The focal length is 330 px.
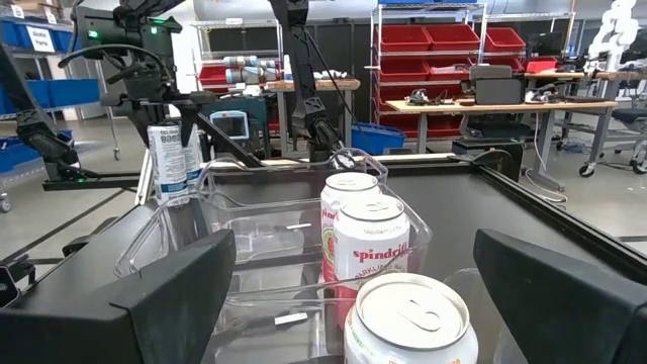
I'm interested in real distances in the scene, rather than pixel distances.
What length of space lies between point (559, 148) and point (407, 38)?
199.0cm

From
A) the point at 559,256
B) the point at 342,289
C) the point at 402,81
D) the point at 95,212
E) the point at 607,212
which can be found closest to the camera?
the point at 559,256

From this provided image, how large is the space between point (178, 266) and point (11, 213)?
10.494ft

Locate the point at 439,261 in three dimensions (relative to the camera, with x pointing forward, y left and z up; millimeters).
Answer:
(431, -151, -102)

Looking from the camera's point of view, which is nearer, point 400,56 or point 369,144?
point 369,144

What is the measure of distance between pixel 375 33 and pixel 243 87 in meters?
1.265

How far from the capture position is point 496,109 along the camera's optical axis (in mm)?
1991

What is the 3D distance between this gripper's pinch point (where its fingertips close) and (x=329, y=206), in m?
0.198

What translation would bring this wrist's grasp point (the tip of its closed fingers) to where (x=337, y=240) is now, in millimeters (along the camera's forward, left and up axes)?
(174, 0, -30)

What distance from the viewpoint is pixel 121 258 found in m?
0.253

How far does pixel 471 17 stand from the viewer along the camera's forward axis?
10.163ft

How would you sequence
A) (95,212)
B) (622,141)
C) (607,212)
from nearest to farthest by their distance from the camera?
(607,212), (95,212), (622,141)

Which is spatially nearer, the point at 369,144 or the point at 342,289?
the point at 342,289

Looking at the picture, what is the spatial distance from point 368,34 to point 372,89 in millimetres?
477

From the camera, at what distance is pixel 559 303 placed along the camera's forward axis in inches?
2.84

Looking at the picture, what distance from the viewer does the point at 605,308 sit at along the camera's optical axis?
6.2cm

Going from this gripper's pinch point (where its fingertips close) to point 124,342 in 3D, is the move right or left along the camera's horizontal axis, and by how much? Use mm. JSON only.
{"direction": "left", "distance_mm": 46}

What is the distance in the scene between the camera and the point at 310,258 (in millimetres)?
437

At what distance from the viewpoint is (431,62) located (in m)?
2.885

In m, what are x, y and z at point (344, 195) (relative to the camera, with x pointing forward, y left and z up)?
(0.309, -0.018, -0.011)

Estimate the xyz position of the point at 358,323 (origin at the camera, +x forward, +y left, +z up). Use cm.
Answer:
(16.9, -1.8, -7.2)

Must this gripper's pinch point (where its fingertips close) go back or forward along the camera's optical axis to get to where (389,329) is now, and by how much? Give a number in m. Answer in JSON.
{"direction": "forward", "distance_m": 0.047}

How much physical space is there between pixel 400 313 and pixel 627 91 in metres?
4.001

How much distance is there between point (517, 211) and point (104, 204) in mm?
2817

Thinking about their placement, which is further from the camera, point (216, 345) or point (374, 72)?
point (374, 72)

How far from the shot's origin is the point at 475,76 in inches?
84.17

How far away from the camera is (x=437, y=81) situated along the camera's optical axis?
273.1cm
